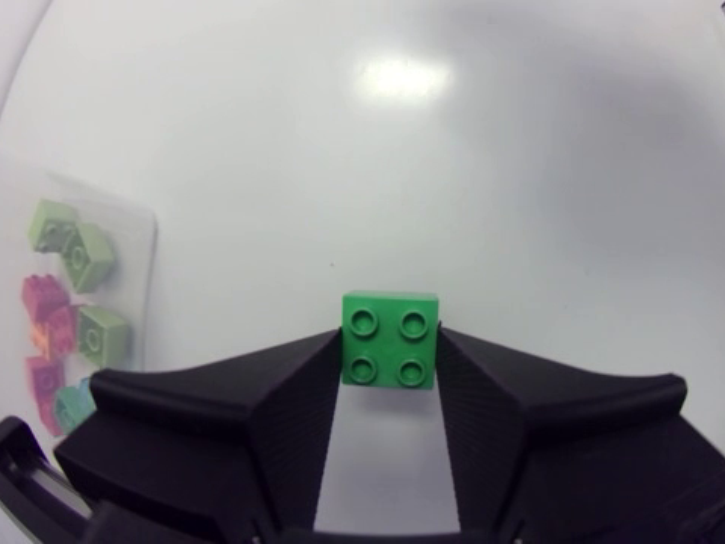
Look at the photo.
measured distance the surface at 500,299 to the surface at 222,230 (cm) ... 14.2
distance camera to the surface at 500,299 (cm) ... 14.8
estimated depth of the surface at 571,37 (cm) ... 13.7
the surface at 135,227 camera range (cm) ... 17.6
far object the surface at 127,159 vs the surface at 435,53 ... surface at 127,159
point-to-point distance the surface at 435,53–the surface at 571,37 (cm) ... 8.8
depth to the surface at 222,230 (cm) ... 16.7
the surface at 123,52 depth value (cm) ... 18.2
